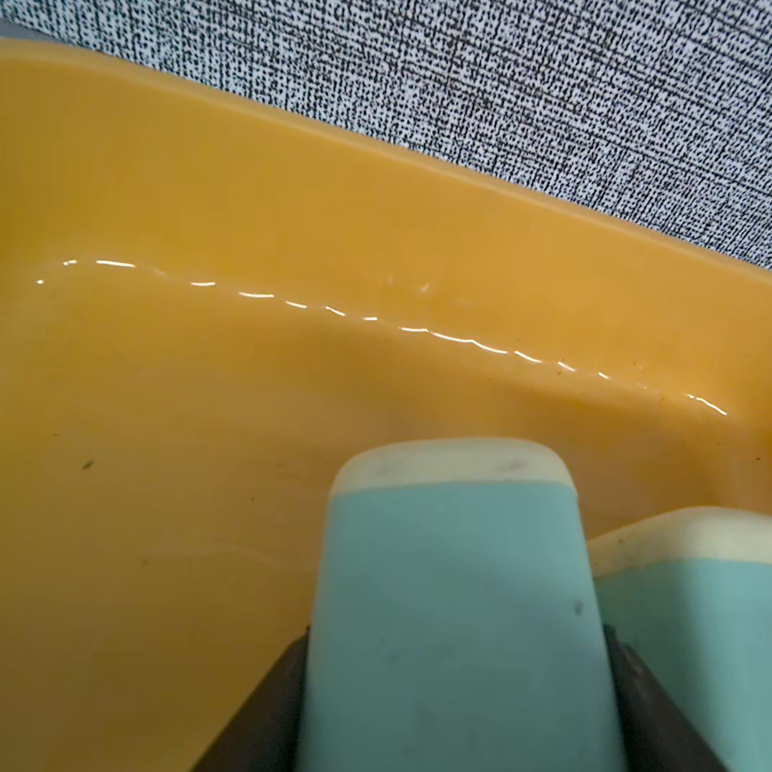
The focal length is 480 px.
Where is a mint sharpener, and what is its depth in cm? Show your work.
Location: (450, 553)
Edges: (311, 627), (602, 627)
Size in pixels = 602 − 311 = 291 px
Physical size ≈ 4.6 cm
Distance from the camera = focal length × physical size ÷ size in pixels = 480 × 4.6 ÷ 291 = 7.6 cm
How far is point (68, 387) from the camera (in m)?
0.159
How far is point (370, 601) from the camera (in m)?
0.076
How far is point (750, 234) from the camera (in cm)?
34.9
